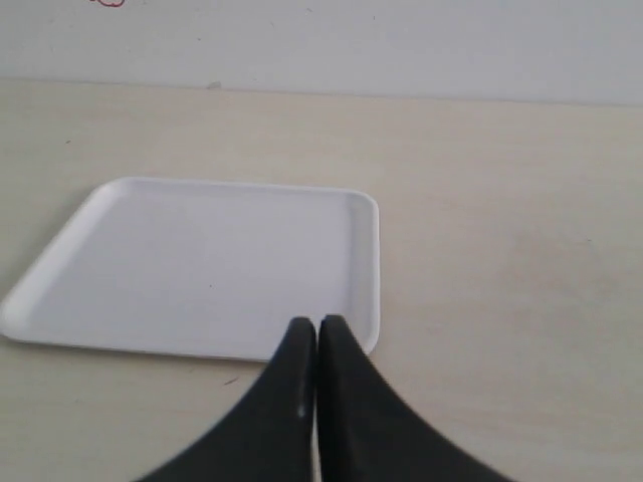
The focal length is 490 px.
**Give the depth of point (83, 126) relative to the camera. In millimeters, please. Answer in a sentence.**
The z-distance from the camera to point (83, 126) is 583 mm.

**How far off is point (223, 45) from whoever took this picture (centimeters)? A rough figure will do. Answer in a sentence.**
Measured from the camera, point (223, 45) is 64 cm away.

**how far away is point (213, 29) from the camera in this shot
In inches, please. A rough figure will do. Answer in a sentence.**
The z-distance from the camera to point (213, 29) is 25 in.

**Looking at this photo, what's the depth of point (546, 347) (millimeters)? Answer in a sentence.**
Along the camera's viewing axis, point (546, 347) is 326 mm out.

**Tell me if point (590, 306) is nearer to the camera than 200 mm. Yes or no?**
no

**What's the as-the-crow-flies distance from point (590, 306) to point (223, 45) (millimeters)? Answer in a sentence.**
In the real scene, point (590, 306) and point (223, 45) are separated by 509 mm, point to point.

